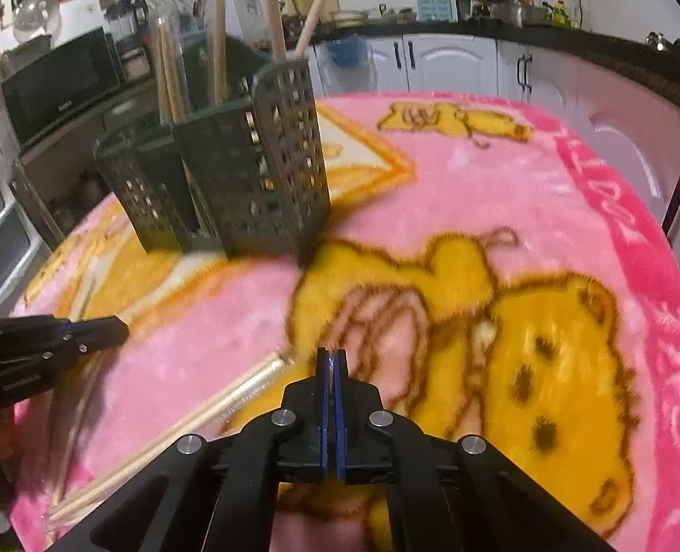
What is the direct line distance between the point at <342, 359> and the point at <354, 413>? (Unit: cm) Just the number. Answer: 3.1
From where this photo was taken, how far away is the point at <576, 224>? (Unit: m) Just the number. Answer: 0.176
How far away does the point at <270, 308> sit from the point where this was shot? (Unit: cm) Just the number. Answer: 17.1
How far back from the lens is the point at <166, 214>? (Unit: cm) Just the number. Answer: 19.8
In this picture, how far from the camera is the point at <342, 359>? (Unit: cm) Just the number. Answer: 11.4
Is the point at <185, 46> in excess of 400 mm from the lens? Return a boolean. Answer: False
